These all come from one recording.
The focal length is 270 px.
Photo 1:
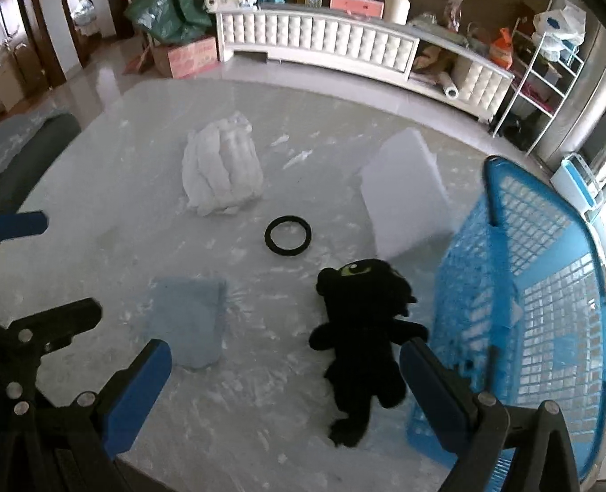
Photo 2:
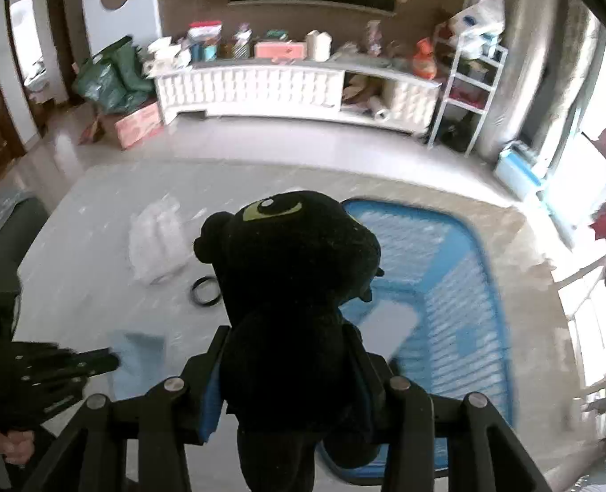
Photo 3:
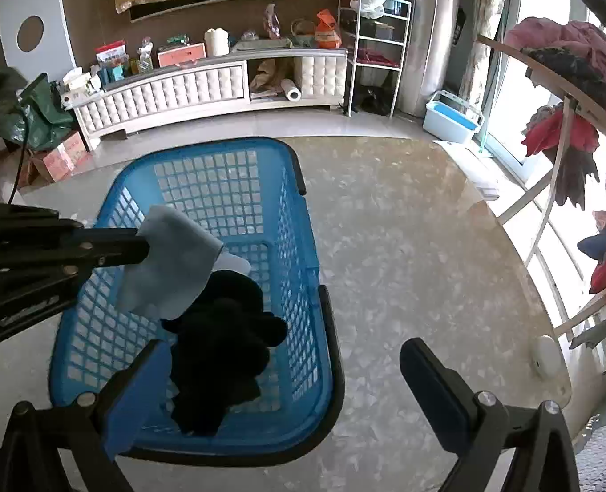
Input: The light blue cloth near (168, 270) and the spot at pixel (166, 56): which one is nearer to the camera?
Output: the light blue cloth near (168, 270)
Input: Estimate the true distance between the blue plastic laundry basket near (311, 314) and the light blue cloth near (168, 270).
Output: roughly 9.8 centimetres
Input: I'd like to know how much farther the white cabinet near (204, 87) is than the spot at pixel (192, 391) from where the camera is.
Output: roughly 118.2 centimetres
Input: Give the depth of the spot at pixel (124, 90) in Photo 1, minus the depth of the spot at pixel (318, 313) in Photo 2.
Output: 116.0 centimetres
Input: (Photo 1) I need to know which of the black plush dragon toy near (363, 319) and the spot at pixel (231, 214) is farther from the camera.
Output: the spot at pixel (231, 214)
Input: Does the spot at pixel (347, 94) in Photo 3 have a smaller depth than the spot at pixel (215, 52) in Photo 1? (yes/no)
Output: no
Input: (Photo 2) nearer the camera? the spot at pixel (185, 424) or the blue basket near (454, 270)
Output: the spot at pixel (185, 424)
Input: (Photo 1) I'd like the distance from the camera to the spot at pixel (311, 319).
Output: roughly 23.6 centimetres
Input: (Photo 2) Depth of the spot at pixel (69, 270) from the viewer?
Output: roughly 34.5 centimetres
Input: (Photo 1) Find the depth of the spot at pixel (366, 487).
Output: roughly 16.0 centimetres
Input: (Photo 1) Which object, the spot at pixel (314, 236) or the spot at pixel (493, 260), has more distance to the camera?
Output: the spot at pixel (314, 236)
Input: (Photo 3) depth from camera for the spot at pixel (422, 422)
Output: roughly 21.2 centimetres
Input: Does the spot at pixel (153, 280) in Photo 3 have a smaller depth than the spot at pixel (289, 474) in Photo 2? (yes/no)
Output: no
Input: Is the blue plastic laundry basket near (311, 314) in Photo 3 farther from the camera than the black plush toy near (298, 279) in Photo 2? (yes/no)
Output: yes
